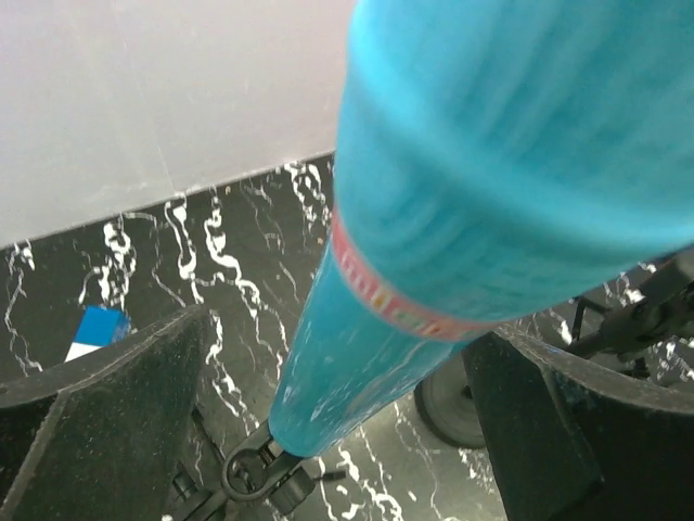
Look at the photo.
Point to a cyan-blue microphone.
Answer:
(488, 163)
What is the distance between the camera and the small blue-and-white block? A rough figure will do.
Answer:
16 inches
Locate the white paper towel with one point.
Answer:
I don't see any white paper towel in this image.
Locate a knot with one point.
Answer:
I can't answer that: there isn't a knot in the photo.
